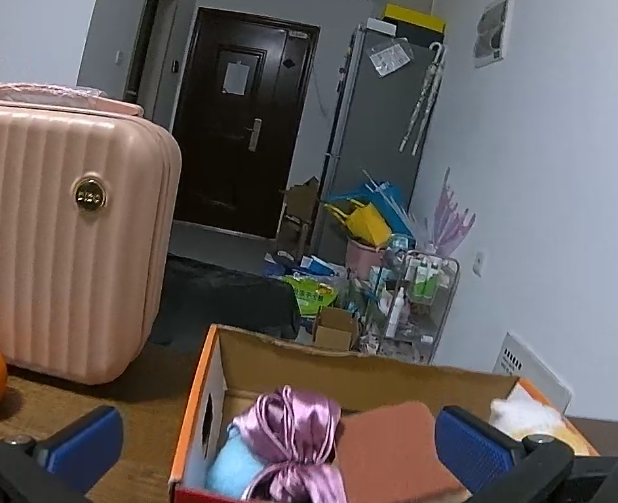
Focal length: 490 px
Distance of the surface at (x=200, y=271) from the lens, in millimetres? Roughly 1247 mm from the viewpoint.
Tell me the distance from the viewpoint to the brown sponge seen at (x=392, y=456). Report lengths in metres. I'd say 0.284 m.
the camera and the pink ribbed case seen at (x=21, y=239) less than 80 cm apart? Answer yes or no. Yes
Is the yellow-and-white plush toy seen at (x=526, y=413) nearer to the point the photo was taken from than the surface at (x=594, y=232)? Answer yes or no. Yes
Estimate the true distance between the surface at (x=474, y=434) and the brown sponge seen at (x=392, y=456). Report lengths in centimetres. Somewhere around 18.6 cm.
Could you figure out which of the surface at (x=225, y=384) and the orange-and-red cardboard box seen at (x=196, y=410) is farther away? I think the surface at (x=225, y=384).
